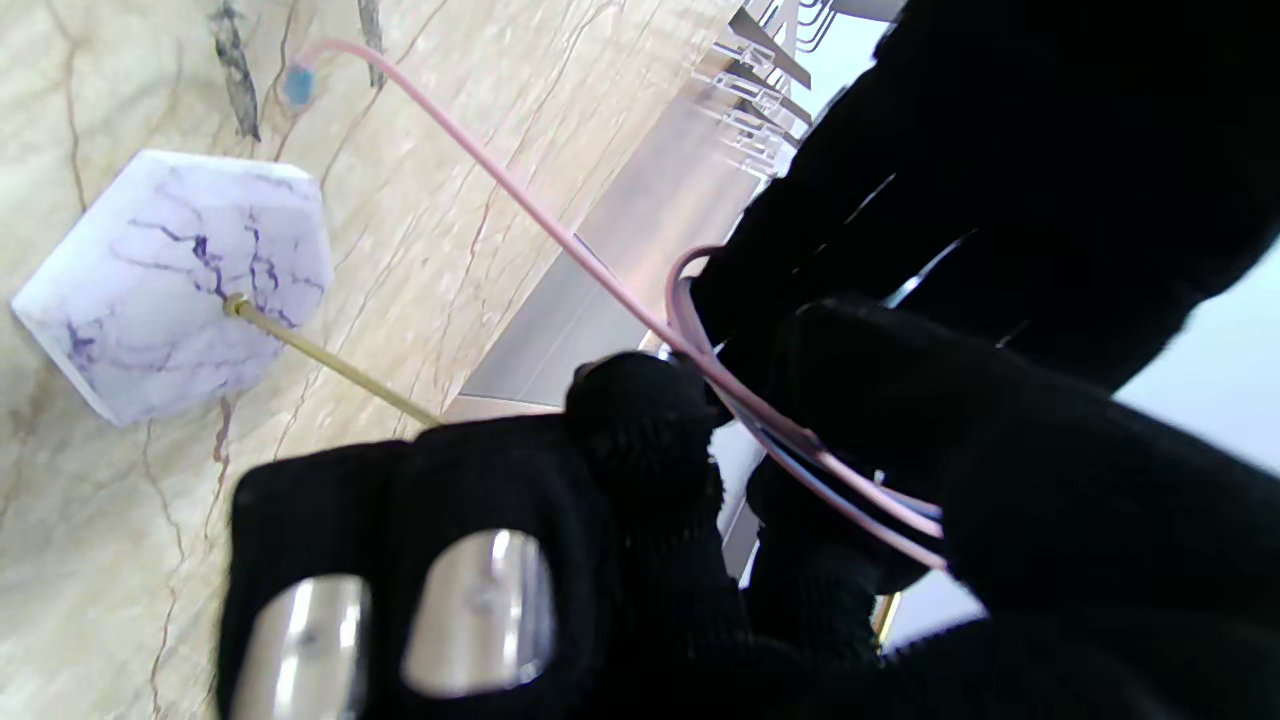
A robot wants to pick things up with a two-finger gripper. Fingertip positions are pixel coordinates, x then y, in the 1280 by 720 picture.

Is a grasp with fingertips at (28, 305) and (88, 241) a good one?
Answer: No

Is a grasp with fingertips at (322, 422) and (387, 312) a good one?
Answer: Yes

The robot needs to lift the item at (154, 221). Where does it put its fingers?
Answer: [[308, 395], [359, 329]]

